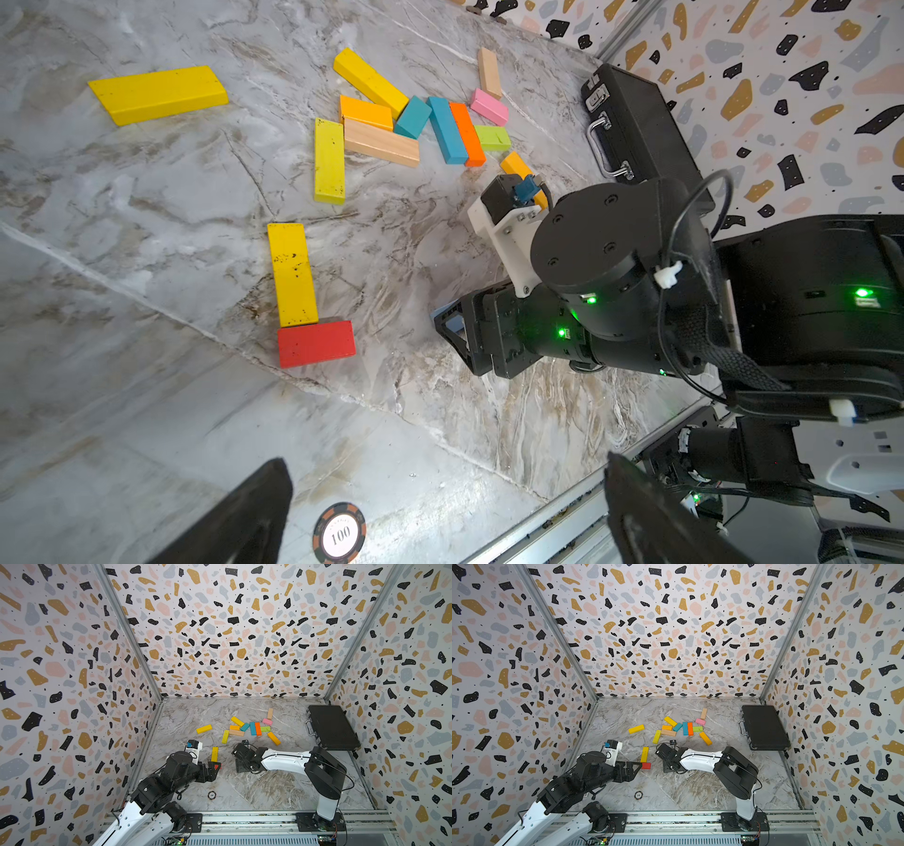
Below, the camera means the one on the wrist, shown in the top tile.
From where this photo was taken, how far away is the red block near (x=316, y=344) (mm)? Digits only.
267
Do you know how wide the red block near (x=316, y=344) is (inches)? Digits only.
1.2
